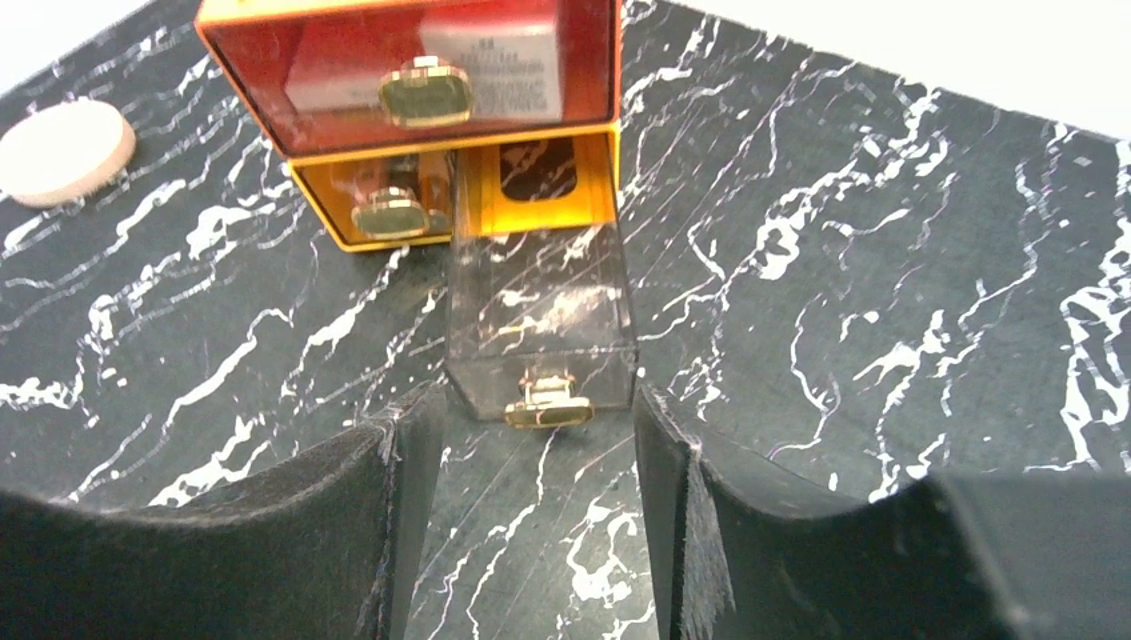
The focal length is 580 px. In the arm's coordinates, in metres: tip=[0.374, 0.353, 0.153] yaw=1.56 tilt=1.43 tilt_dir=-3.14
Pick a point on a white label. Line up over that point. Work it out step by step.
White label: at (504, 54)
Spot straight below the gripper: (574, 520)
Offset right in the picture ≈ -0.018 m
Offset up in the picture ≈ 0.163 m
Picture right, in the arm's axes = (cos(yaw), sin(yaw)) = (cos(1.56), sin(1.56)) = (0.011, 1.000)
Picture up, in the arm's axes = (-sin(yaw), cos(yaw)) = (-1.000, 0.011)
Move = offset right × picture right + offset up × picture up = -0.018 × (0.011, 1.000) + 0.163 × (-1.000, 0.011) = (-0.163, -0.016) m
Target = tip + move = (0.374, 0.353) + (-0.163, -0.016) = (0.211, 0.337) m
Distance to move = √((-0.163)² + (-0.016)²) = 0.164 m
Lined up to begin with (within 0.02 m)? 0.164 ≥ 0.02, so no
